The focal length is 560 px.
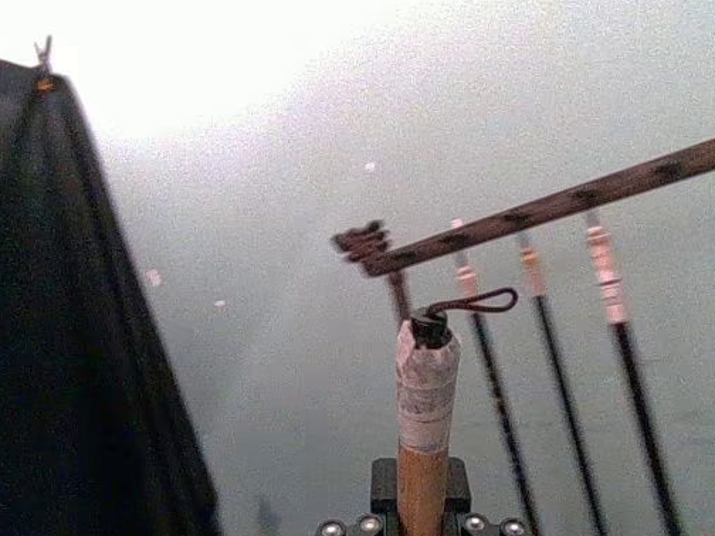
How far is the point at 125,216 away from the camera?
969 mm

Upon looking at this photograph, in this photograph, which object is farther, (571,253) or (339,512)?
(339,512)

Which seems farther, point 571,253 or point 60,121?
point 60,121

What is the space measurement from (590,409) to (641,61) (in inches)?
10.05

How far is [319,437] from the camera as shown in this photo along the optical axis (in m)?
0.691

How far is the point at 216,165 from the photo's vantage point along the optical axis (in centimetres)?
74.8

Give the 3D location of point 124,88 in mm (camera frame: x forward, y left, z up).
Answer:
(888, 355, 274)

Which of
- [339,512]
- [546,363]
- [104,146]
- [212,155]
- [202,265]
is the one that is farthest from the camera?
[104,146]

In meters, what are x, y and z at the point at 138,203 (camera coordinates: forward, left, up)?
(0.926, 0.351, 0.103)

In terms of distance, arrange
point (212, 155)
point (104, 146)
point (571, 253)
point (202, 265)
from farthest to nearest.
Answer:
point (104, 146)
point (202, 265)
point (212, 155)
point (571, 253)

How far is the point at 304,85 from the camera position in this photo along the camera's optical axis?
60.5 cm

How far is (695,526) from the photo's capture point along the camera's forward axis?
1.236ft

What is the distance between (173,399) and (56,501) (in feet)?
0.712

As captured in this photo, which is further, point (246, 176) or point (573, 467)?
point (246, 176)

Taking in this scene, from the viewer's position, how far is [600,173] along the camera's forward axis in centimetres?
39.4

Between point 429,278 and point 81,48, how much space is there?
77.6cm

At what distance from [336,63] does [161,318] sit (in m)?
0.567

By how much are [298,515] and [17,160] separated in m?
0.720

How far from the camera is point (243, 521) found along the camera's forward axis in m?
0.874

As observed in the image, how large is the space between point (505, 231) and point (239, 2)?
50.1cm

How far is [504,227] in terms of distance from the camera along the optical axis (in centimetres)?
31.1

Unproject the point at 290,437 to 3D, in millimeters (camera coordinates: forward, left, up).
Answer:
(738, 89, -225)

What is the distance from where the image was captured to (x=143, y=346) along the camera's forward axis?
3.074 ft
